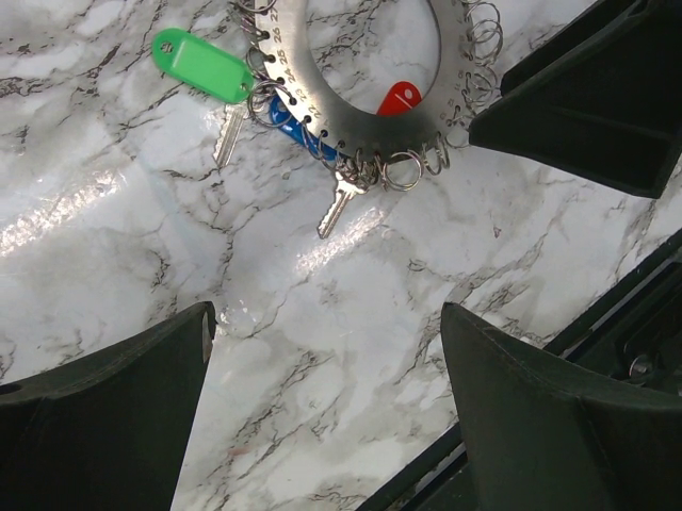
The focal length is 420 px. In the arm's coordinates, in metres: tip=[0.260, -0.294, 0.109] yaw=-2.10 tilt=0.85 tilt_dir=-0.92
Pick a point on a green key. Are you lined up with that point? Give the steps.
Green key: at (183, 55)
Going straight down, the gripper lands at: (267, 277)
Error right in the image ≈ -0.040 m
Error up in the image ≈ 0.112 m
Image right, in the arm's axes = (cos(yaw), sin(yaw)) = (cos(-2.10), sin(-2.10)) = (-0.505, -0.863)
Image up, in the arm's axes = (-sin(yaw), cos(yaw)) = (0.863, -0.505)
Move = error right × image right + error up × image up = -0.040 × (-0.505, -0.863) + 0.112 × (0.863, -0.505) = (0.117, -0.022) m
New position = tip + move = (0.260, -0.294) + (0.117, -0.022) = (0.377, -0.316) m
Distance to move = √(0.117² + (-0.022)²) = 0.119 m
Lined up (within 0.02 m)? 0.119 ≥ 0.02, so no
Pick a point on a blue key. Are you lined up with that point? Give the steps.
Blue key: at (280, 114)
Going straight down, the gripper lands at: (267, 277)
Error right in the image ≈ 0.007 m
Error up in the image ≈ 0.089 m
Image right, in the arm's axes = (cos(yaw), sin(yaw)) = (cos(-2.10), sin(-2.10)) = (-0.505, -0.863)
Image up, in the arm's axes = (-sin(yaw), cos(yaw)) = (0.863, -0.505)
Move = error right × image right + error up × image up = 0.007 × (-0.505, -0.863) + 0.089 × (0.863, -0.505) = (0.073, -0.051) m
New position = tip + move = (0.260, -0.294) + (0.073, -0.051) = (0.333, -0.345) m
Distance to move = √(0.073² + (-0.051)²) = 0.089 m
Lined up (within 0.02 m)? 0.089 ≥ 0.02, so no
